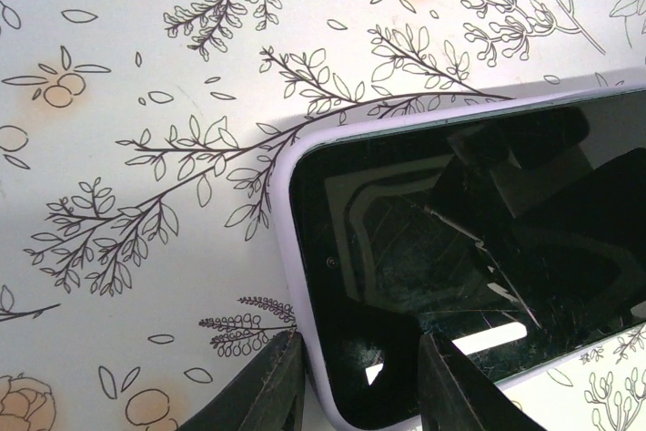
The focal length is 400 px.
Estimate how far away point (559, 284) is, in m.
0.117
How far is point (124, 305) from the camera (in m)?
0.087
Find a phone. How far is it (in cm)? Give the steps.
Position in the image: (516, 225)
Endpoints: (488, 104), (533, 369)
Size in pixels = √((533 - 488)² + (369 - 104)²) = 269 px
True size ≈ 7.8 cm
Depth = focal length · true size / size in pixels = 400 · 7.8 / 269 = 11.6 cm
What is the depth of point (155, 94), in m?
0.092
